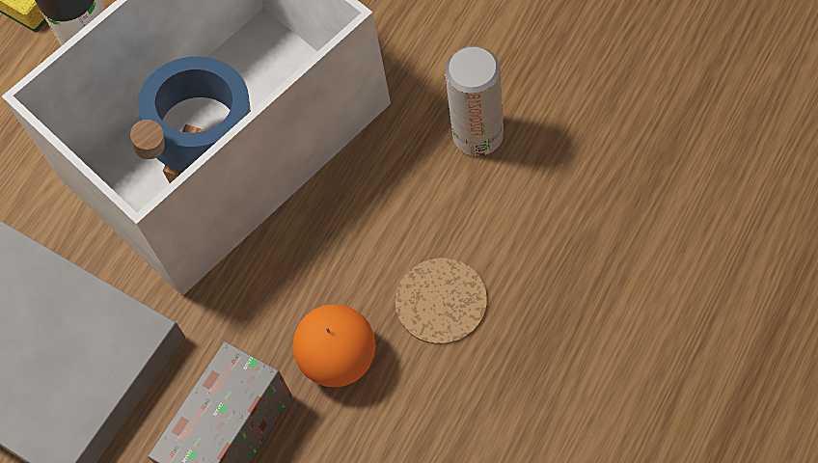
* **the can seen at (475, 99) distance from lens:** 128 cm
* **lens-to-spot at (10, 336) distance:** 131 cm
* **the coaster seen at (441, 301) depth (from camera):** 132 cm
* **the cylinder seen at (148, 139) depth:** 127 cm
* **the spot at (186, 247) depth:** 130 cm
* **dist the coaster seen at (441, 301) to the cylinder seen at (148, 139):** 32 cm
* **the spot at (10, 259) range from camera:** 134 cm
* **straight-line distance the can seen at (475, 99) to the spot at (10, 336):** 51 cm
